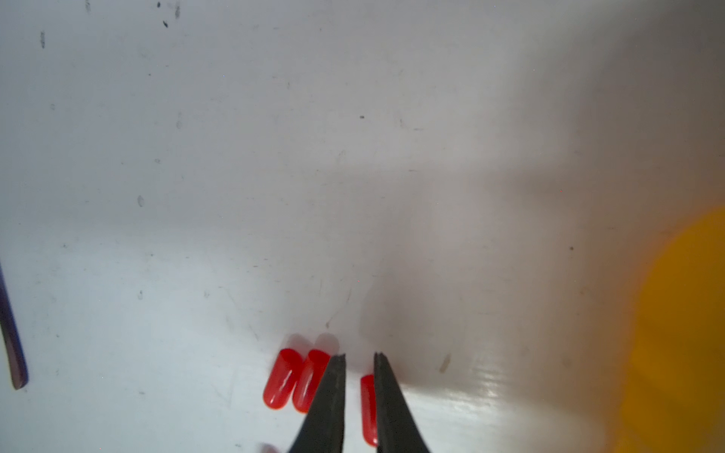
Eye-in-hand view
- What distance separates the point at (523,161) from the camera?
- Approx. 3.6 in.
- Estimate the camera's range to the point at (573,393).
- Approx. 3.6 in.
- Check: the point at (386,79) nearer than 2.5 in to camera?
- No.
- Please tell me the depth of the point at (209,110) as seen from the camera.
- Approx. 4.9 in.
